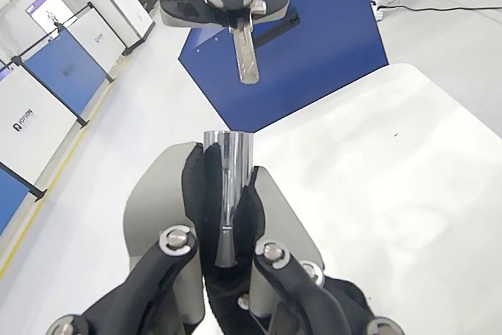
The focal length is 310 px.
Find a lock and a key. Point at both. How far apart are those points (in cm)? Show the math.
Lock: at (232, 190), depth ≈ 11.1 cm
Key: at (245, 52), depth ≈ 12.9 cm
Gap across the image ≈ 5.7 cm
Depth gap = 12.9 − 11.1 = 1.8 cm
Distance = √(gap across the image² + depth gap²) = √(5.7² + 1.8²) = 6.0 cm
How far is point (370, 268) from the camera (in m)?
0.375
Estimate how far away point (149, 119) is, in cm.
299.3
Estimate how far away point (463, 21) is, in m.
1.513
